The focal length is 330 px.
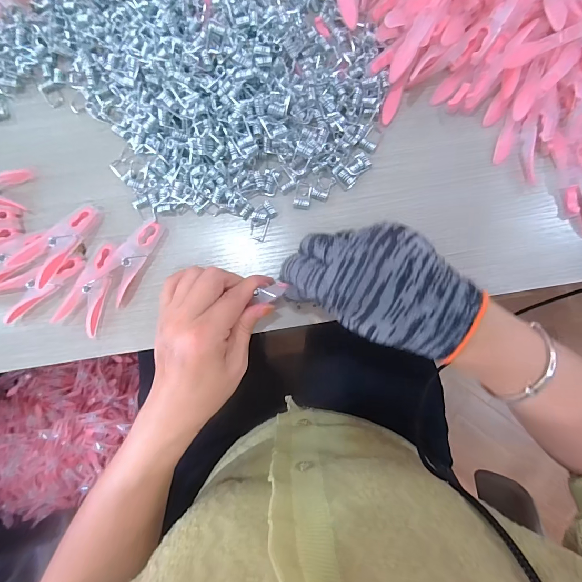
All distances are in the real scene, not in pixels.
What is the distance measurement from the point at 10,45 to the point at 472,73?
16.14 inches

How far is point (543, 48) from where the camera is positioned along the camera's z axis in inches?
10.77

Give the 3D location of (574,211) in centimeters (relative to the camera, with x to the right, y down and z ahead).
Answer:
(24.0, -6.7, 28.1)

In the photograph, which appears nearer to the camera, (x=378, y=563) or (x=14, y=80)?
(x=378, y=563)

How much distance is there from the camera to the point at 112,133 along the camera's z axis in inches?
11.69

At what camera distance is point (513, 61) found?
0.897 feet

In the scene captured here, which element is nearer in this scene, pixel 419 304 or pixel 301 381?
pixel 419 304

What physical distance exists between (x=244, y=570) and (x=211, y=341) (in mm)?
137

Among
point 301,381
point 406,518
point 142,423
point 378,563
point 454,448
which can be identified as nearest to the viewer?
point 378,563

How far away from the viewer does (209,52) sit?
0.907 ft

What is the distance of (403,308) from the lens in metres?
0.206

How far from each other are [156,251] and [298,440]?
8.80 inches

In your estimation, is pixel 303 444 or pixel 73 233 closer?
pixel 73 233

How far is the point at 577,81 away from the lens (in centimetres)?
27.0

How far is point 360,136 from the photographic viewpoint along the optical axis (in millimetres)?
291

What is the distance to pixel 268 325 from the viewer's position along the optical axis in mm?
286

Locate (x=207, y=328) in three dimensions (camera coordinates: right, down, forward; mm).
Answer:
(-58, 25, 228)

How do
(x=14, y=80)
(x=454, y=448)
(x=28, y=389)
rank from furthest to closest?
1. (x=454, y=448)
2. (x=28, y=389)
3. (x=14, y=80)

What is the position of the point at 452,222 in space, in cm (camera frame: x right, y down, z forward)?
(14.3, -6.1, 29.4)

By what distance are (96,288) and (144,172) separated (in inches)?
4.30

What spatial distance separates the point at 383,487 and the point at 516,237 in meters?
0.233

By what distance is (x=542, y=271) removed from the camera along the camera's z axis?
0.930 feet

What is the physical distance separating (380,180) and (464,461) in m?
0.970
